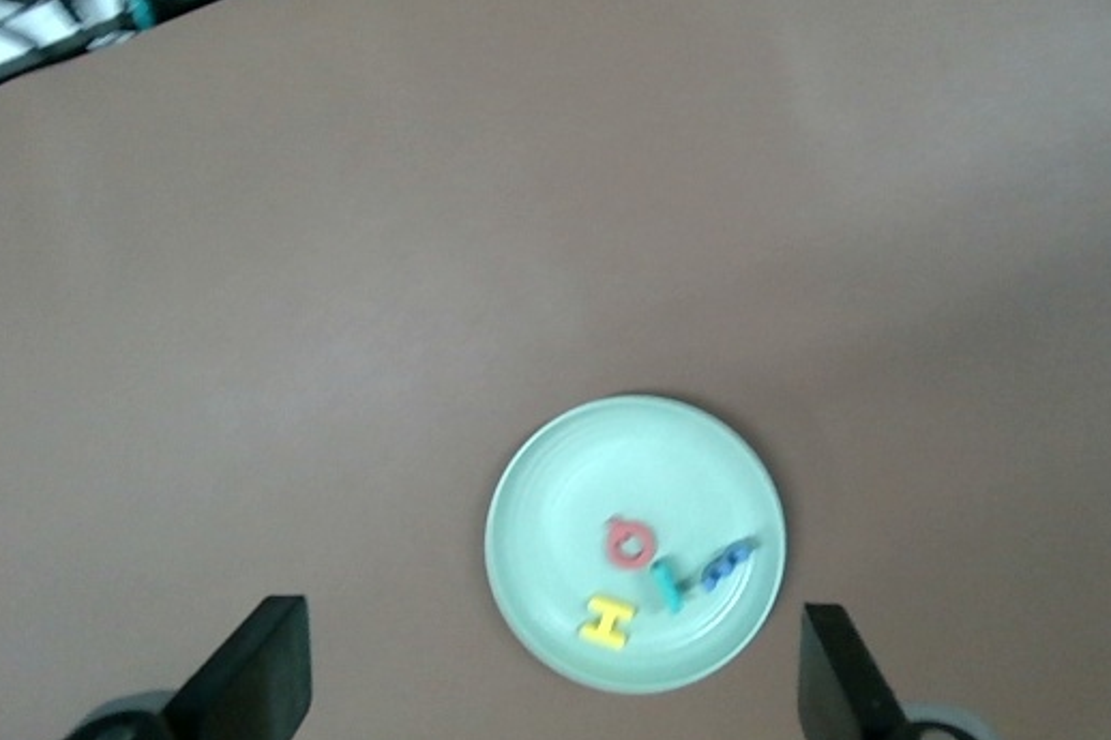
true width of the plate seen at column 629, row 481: 20.1 cm.
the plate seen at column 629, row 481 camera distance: 58.0 cm.
